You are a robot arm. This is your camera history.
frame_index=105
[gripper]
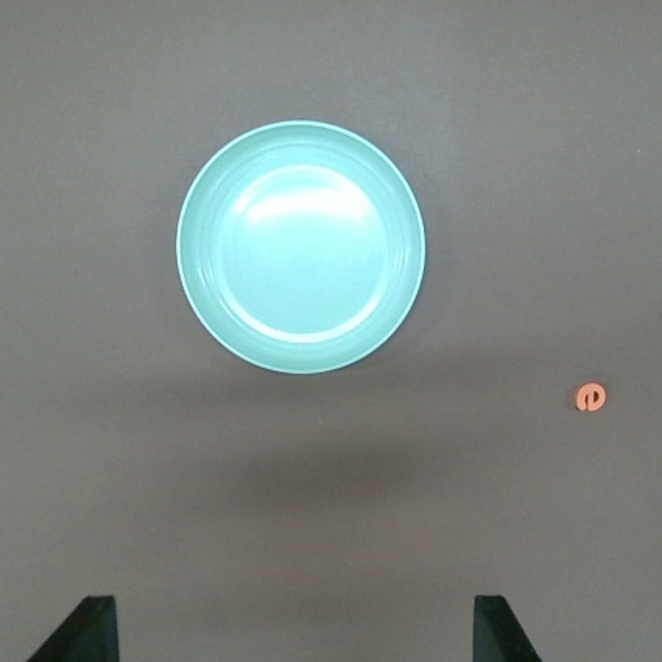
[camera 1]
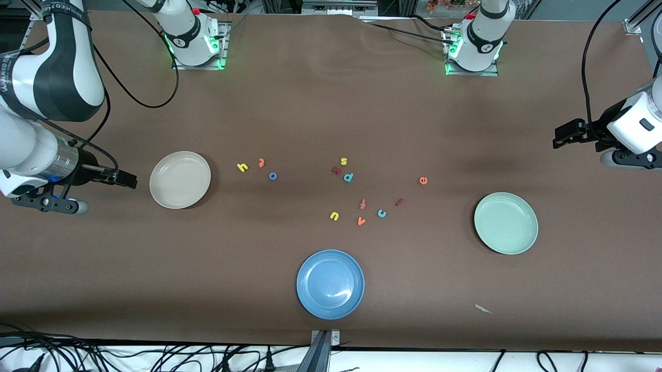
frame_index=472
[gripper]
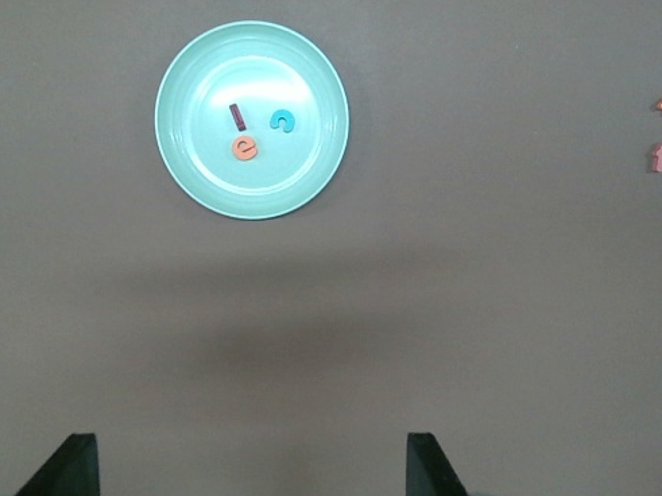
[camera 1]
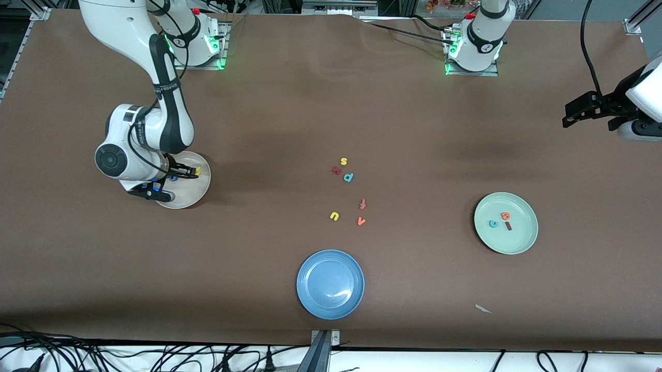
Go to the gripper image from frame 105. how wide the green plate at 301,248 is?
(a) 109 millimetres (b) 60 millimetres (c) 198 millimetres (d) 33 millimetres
c
